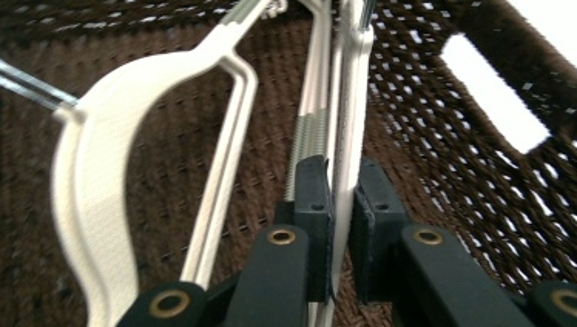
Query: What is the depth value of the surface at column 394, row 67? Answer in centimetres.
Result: About 24.8 cm from the camera.
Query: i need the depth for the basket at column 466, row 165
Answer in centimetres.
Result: It's about 21.0 cm away.
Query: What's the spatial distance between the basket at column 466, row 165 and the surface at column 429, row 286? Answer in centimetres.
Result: Roughly 17.9 cm in a straight line.
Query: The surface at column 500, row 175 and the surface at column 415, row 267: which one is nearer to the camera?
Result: The surface at column 415, row 267, I think.
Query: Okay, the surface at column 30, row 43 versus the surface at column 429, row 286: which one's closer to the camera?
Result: Going with the surface at column 429, row 286.
